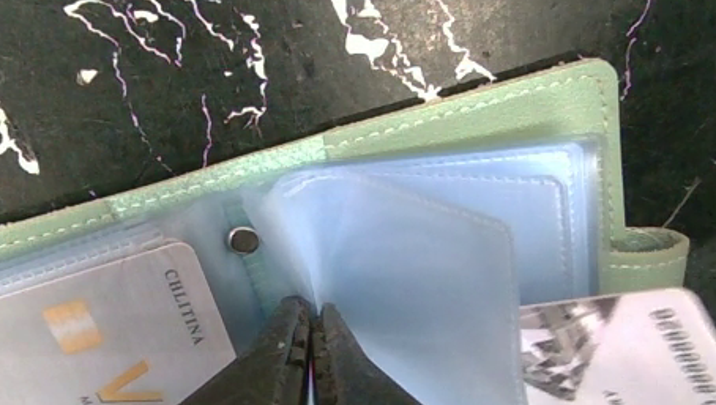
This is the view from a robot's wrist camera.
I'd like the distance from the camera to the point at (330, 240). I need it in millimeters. The depth is 136 mm.
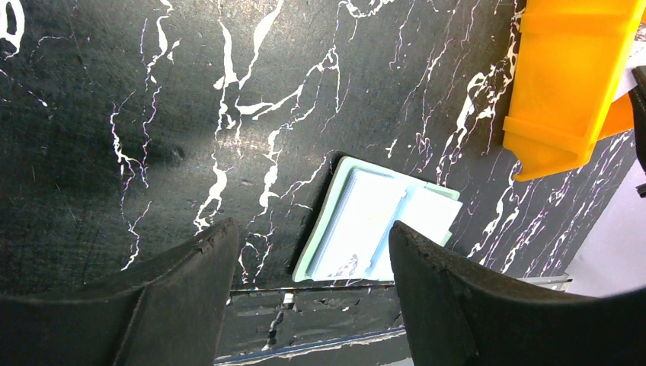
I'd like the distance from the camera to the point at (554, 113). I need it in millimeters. The depth is 275 mm.
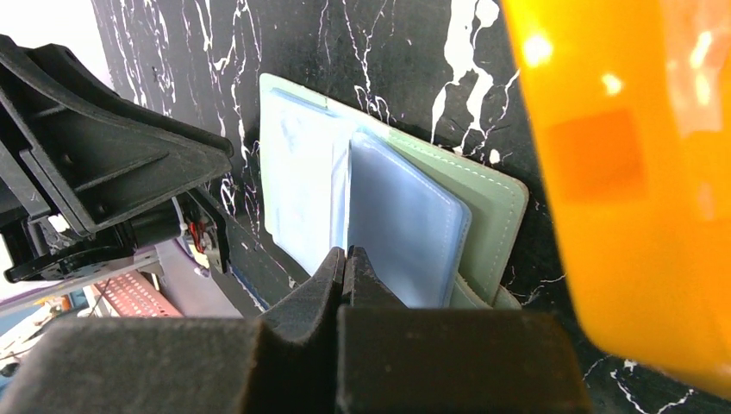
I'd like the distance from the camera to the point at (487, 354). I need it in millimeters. The depth is 31 mm.
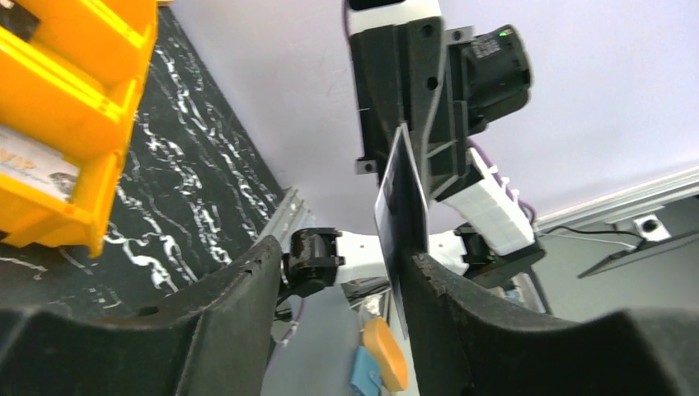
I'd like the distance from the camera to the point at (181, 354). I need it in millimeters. The depth is 60 mm.
